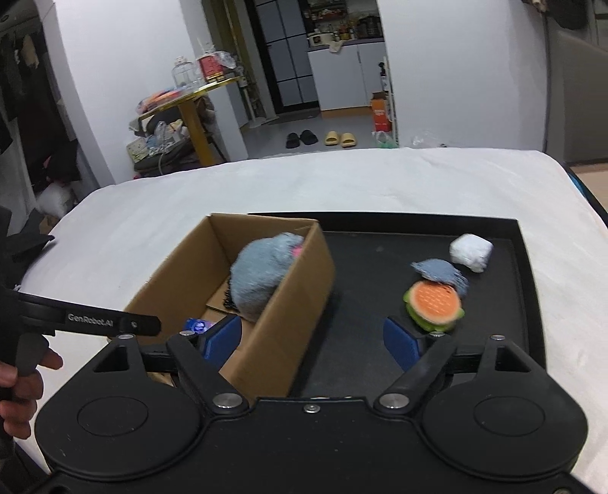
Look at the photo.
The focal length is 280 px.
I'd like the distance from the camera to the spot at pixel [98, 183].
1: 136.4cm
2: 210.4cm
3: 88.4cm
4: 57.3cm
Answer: 1
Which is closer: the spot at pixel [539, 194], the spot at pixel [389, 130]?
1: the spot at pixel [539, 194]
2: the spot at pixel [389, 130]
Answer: 1
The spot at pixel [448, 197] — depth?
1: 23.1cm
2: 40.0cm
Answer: 2
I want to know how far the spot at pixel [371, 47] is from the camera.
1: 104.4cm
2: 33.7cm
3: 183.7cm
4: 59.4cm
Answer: 3
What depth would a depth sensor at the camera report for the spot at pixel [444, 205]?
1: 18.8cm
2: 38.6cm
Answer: 2
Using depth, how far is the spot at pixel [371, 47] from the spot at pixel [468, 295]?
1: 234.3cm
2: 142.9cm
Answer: 1
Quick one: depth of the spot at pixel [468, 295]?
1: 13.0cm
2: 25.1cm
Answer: 2
